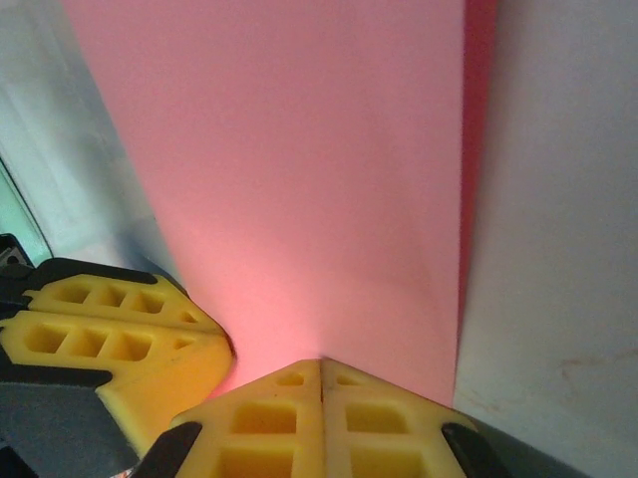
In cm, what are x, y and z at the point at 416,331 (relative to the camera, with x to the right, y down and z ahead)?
(1.7, 1.5, 6.5)

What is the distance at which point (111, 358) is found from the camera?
11.2 centimetres

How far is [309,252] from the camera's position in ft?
0.251

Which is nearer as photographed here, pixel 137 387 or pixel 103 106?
pixel 137 387

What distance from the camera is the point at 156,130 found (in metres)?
0.101

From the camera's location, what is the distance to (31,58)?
16.6 cm

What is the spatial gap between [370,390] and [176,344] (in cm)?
7.3

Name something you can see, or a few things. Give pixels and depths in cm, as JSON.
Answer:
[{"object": "darker under-layer", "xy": [478, 139], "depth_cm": 4.4}]

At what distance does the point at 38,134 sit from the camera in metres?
0.220

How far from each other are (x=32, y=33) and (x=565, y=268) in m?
0.197

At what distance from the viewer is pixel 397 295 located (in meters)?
0.064

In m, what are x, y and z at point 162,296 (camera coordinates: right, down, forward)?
(-0.055, 0.020, 0.140)

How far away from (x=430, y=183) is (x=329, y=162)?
0.018 metres

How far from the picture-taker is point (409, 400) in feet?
0.234

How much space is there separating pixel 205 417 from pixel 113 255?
0.572ft

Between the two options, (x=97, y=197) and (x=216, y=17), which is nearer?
(x=216, y=17)

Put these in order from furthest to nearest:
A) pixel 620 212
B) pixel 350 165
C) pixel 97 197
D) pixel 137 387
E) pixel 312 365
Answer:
pixel 97 197 → pixel 137 387 → pixel 312 365 → pixel 350 165 → pixel 620 212

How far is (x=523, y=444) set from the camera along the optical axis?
60 millimetres
